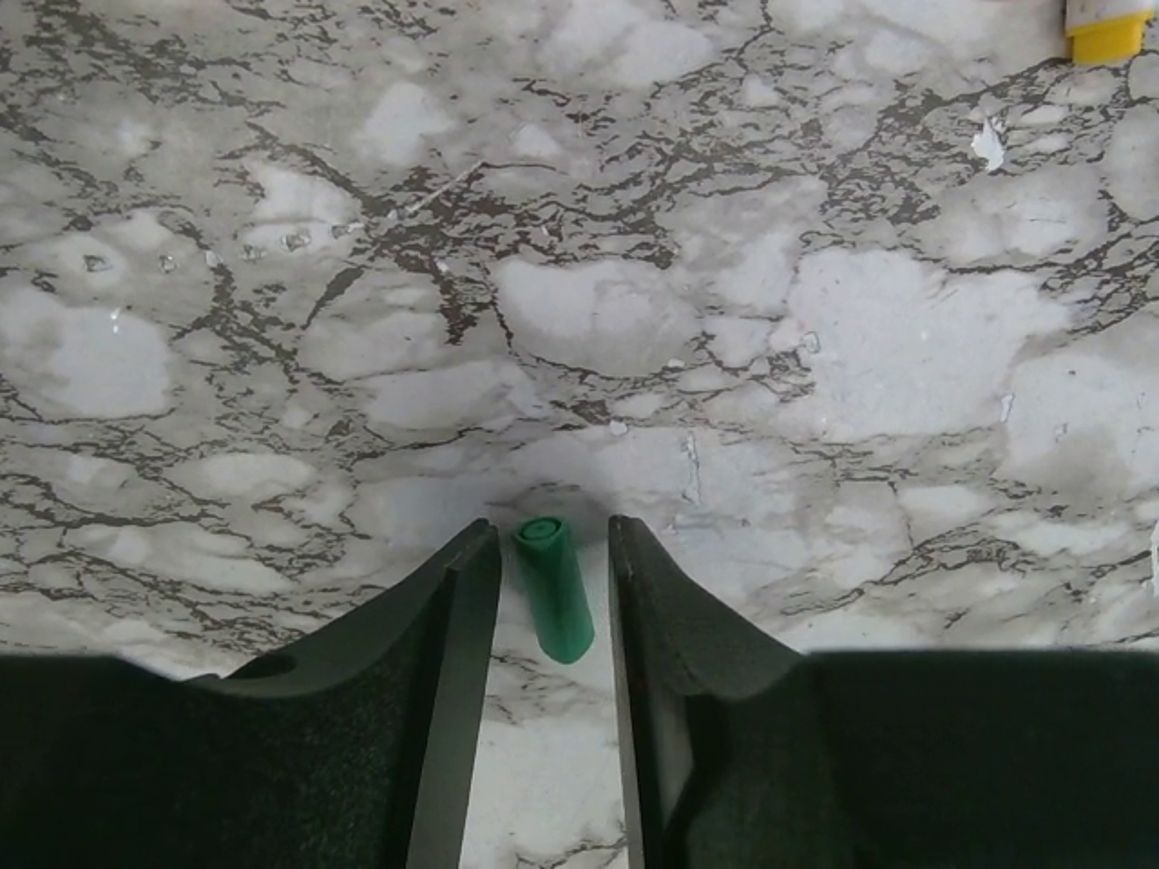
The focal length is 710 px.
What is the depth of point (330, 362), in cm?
13.4
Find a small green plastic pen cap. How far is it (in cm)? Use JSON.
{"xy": [545, 551], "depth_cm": 14.6}
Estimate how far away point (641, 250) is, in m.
0.135
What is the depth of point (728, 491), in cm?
15.7
